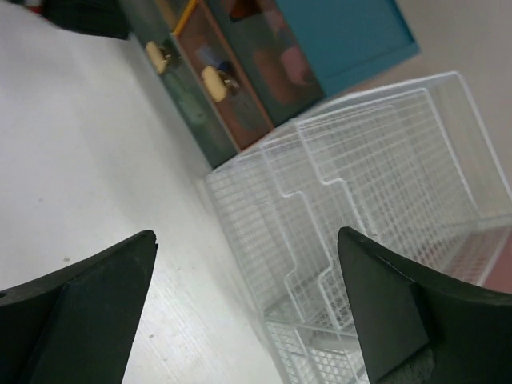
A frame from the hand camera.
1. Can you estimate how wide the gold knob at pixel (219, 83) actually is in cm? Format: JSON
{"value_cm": 2.9}
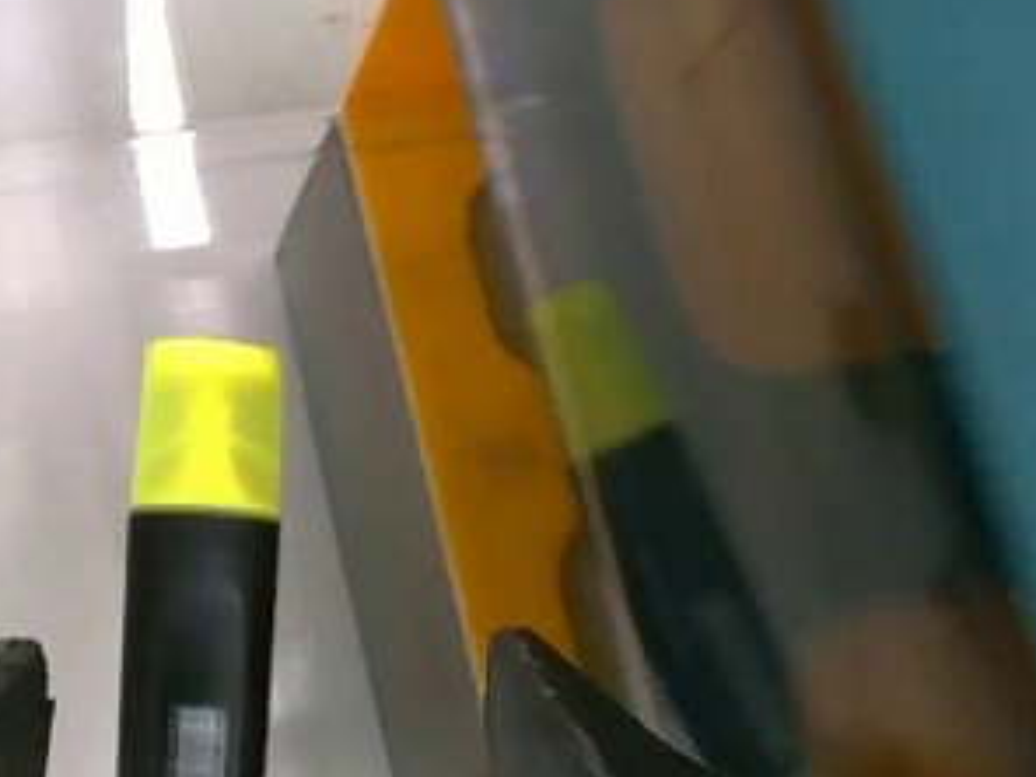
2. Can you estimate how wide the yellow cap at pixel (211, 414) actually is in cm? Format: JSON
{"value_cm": 2.5}
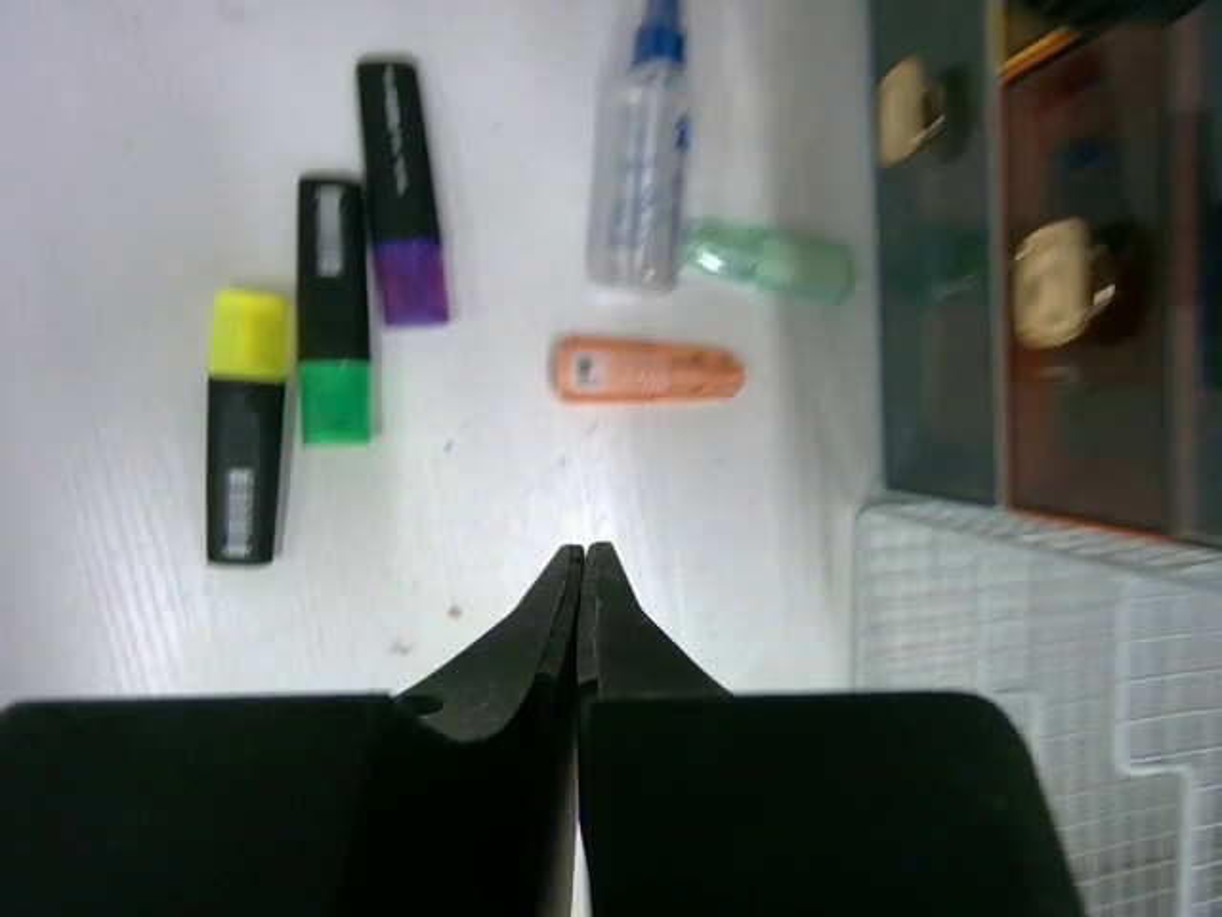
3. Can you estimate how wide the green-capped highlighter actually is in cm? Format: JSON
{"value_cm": 2.6}
